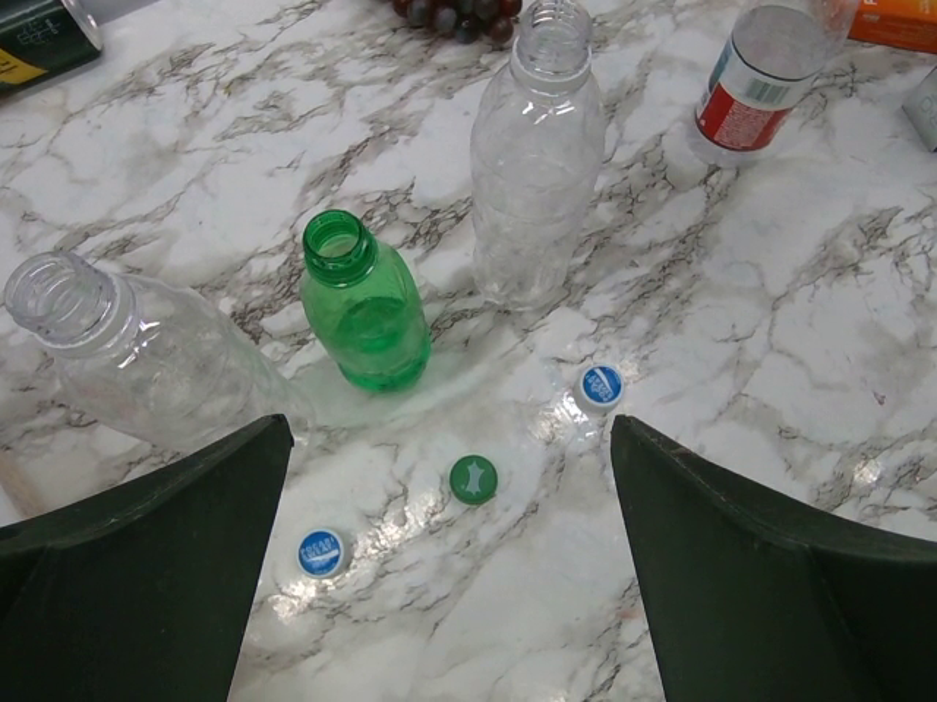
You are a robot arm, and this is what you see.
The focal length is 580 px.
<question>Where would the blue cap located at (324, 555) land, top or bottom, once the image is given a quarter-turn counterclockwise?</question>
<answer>Bottom.</answer>
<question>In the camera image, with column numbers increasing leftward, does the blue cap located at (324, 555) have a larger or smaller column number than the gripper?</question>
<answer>Larger.</answer>
